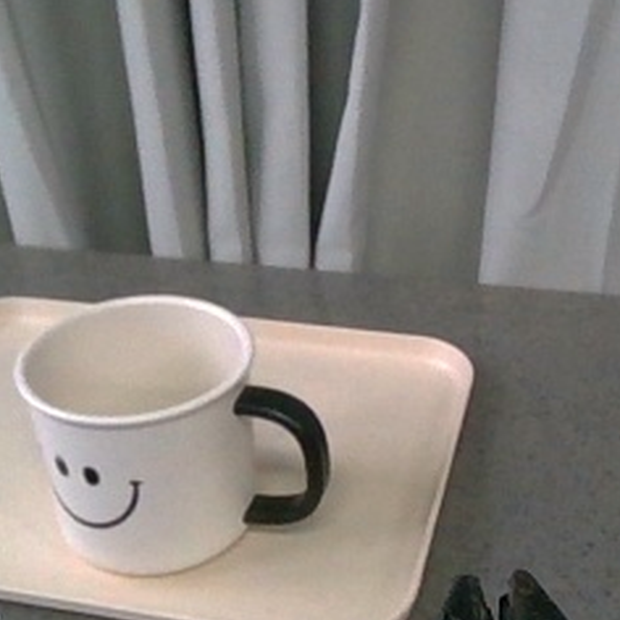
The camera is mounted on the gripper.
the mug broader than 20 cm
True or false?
False.
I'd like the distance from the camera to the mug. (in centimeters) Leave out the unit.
41.3
